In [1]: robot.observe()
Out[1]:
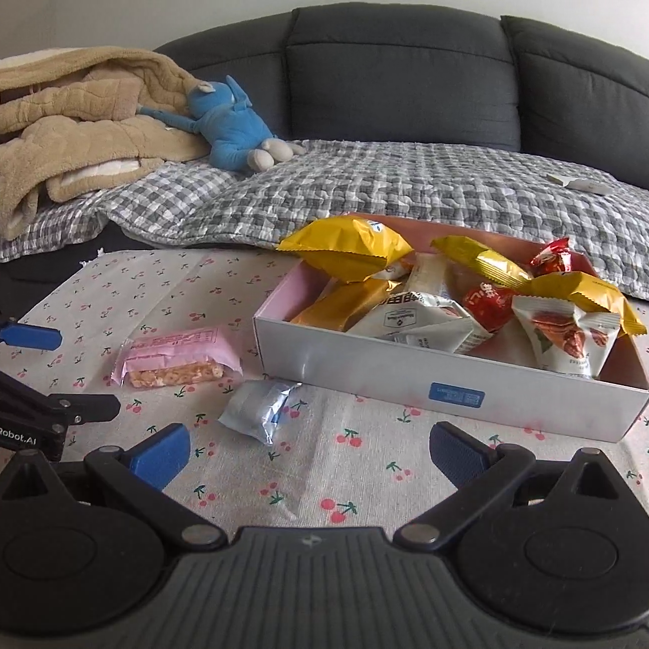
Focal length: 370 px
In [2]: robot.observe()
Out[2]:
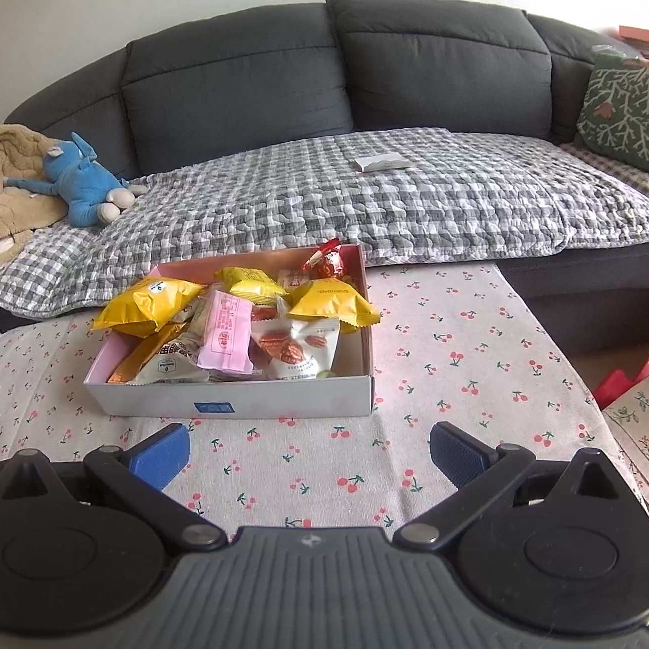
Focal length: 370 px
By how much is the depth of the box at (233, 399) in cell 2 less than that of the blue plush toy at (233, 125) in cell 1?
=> 0.367m
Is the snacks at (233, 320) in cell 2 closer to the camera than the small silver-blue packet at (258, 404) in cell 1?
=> Nope
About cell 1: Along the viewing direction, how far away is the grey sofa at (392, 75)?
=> About 0.683m
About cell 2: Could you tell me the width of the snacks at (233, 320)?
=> About 0.035m
